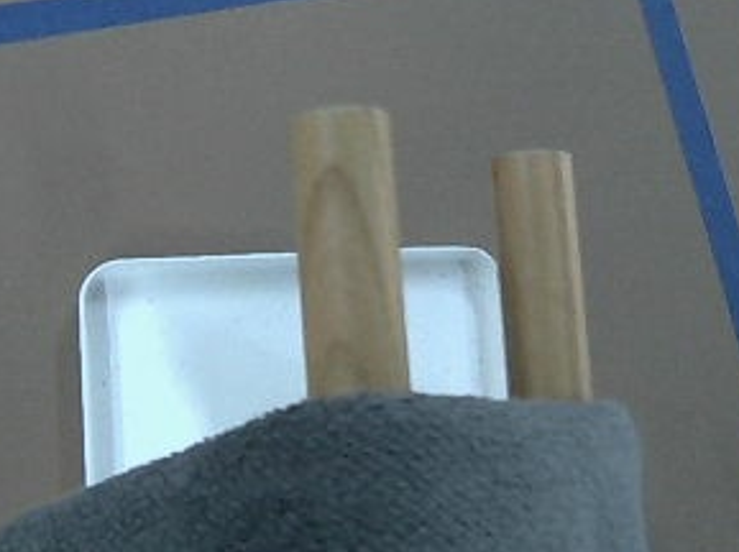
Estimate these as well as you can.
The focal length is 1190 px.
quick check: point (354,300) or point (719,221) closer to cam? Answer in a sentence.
That would be point (354,300).
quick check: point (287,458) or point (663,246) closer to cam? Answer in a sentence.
That would be point (287,458).
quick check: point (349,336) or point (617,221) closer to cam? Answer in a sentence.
That would be point (349,336).
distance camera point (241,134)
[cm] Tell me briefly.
Somewhere near 30.4 centimeters.
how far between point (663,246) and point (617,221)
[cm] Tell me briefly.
Straight line: 1.5 centimeters.
